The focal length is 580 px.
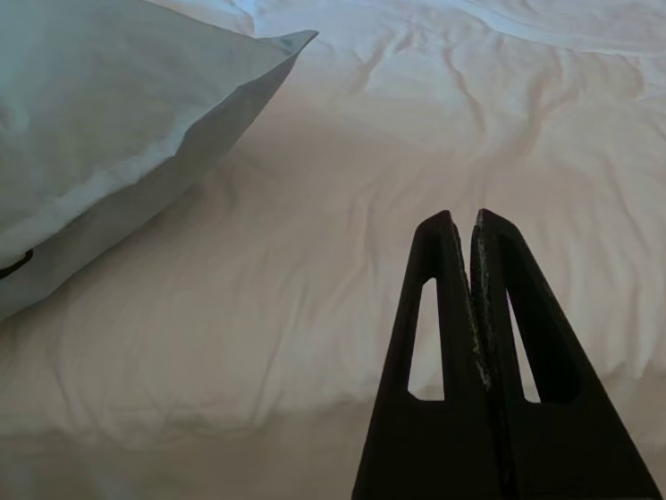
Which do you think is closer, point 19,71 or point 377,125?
point 19,71

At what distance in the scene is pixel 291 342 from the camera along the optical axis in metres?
0.385

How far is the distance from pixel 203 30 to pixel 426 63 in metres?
0.330

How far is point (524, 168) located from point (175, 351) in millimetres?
303

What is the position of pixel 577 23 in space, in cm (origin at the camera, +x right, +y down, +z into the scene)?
(30.9, -28.8, 69.2)

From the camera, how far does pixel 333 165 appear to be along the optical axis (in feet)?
1.640

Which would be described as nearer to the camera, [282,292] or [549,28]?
[282,292]

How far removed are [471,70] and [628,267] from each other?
0.319 metres

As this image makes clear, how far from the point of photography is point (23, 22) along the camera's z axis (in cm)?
36.8

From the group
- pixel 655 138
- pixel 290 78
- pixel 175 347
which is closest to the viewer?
pixel 175 347

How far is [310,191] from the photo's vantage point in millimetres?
477

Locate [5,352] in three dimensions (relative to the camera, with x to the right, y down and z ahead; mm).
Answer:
(-206, 66, 406)

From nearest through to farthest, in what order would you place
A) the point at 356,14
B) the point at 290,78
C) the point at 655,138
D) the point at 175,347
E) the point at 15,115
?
the point at 15,115
the point at 175,347
the point at 655,138
the point at 290,78
the point at 356,14

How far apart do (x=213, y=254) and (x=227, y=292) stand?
0.037 meters

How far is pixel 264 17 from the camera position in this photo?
76.9 cm

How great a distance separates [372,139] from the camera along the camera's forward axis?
20.74 inches

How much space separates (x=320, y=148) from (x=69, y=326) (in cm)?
24.0

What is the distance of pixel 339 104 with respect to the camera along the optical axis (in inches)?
23.00

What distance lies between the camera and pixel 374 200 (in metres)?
0.458

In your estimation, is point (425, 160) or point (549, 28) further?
point (549, 28)

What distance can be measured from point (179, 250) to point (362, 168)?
0.160 m

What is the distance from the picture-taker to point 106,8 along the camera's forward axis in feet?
1.221

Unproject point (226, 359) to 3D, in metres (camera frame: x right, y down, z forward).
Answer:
(-0.066, 0.070, 0.387)
